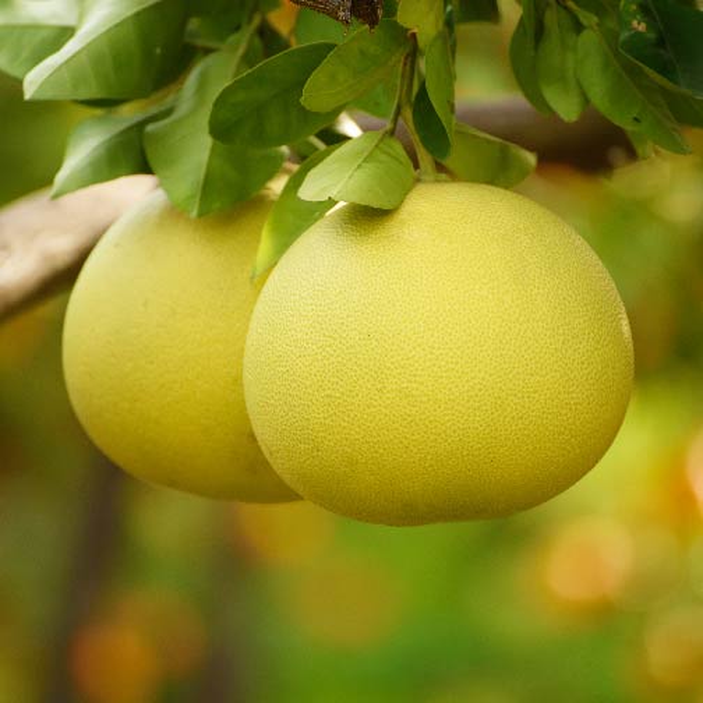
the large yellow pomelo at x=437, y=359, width 15.2 centimeters
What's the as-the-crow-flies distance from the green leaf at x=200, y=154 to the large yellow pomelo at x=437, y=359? 19.0 centimeters
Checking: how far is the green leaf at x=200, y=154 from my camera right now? 89.2 centimeters
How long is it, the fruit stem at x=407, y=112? 6.3 centimeters
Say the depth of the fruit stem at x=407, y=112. 84.2 centimeters
